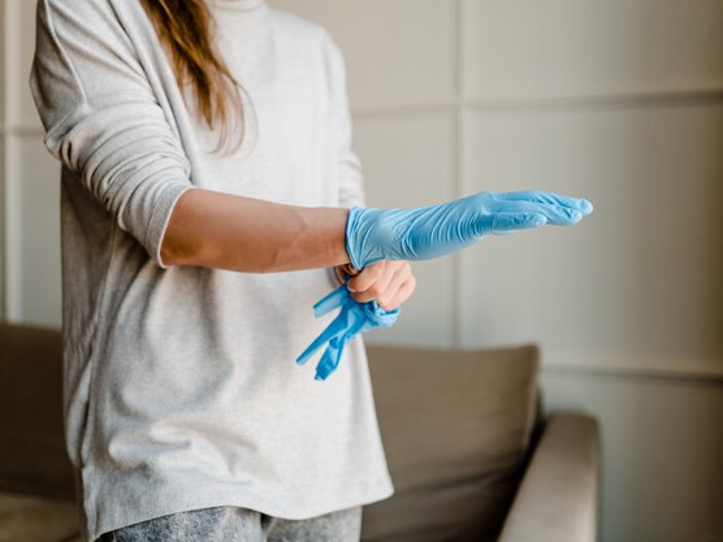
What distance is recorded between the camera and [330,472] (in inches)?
31.8

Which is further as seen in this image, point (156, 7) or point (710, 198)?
point (710, 198)

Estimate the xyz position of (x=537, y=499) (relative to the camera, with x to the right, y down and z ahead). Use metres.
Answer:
(0.26, 0.34, 1.09)

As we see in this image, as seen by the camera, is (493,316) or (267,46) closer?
(267,46)

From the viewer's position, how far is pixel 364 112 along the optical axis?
1817 mm

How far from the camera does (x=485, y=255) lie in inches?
68.6

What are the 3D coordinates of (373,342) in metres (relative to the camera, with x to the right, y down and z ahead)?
(0.03, 0.17, 1.81)

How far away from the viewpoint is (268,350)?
2.53 ft

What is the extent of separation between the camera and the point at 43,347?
5.87ft

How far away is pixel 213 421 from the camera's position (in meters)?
0.71

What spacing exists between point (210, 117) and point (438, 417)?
93 centimetres

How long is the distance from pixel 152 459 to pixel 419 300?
3.85 ft

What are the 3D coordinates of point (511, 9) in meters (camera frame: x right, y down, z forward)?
(0.34, -0.60, 1.69)

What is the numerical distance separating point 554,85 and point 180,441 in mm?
1273

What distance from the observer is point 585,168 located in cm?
164

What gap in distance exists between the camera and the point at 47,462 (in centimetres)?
169

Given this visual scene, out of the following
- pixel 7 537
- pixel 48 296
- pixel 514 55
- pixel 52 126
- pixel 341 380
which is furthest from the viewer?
pixel 48 296

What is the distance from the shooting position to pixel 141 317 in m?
0.73

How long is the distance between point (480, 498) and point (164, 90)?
40.7 inches

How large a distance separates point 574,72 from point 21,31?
5.07 ft

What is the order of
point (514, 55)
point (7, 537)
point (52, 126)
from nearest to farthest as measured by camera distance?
point (52, 126)
point (7, 537)
point (514, 55)

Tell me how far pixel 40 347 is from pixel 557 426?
1212mm

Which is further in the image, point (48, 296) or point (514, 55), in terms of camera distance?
point (48, 296)
